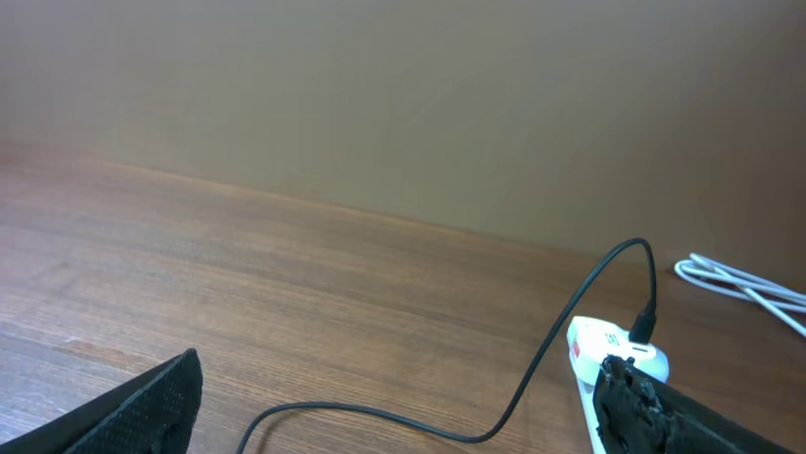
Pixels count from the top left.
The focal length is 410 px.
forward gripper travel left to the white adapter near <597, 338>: 19.4 cm
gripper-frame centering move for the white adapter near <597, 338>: 16.1 cm to the right / 15.1 cm down
